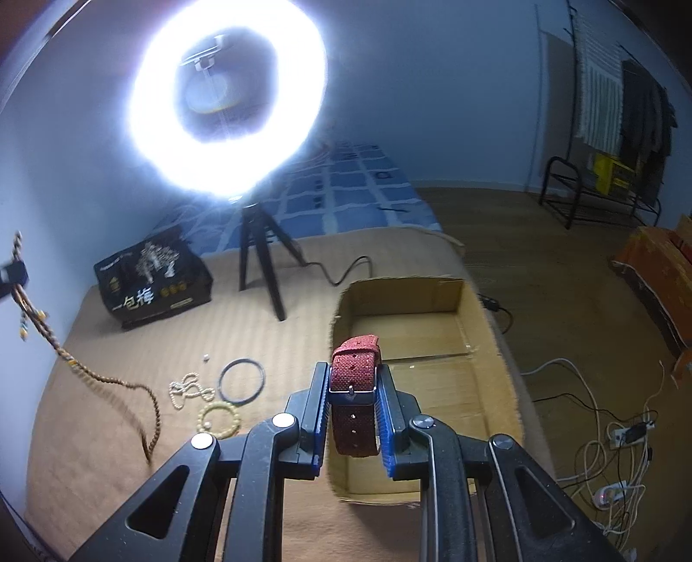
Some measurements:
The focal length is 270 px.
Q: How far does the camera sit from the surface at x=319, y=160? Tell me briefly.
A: Around 39.4 inches.
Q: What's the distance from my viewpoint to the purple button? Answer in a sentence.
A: I'd need a view that shows the purple button, and this one doesn't.
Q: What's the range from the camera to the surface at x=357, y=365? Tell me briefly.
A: Somewhere near 4.2 inches.
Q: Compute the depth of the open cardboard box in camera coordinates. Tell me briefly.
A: Close to 10.1 inches.
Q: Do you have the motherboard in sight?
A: no
